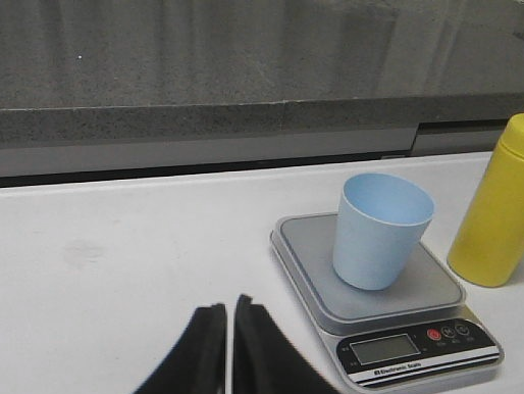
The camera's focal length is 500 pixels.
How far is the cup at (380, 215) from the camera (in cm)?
42.7
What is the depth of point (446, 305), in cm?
43.6
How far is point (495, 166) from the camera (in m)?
0.462
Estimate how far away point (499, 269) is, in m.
0.502
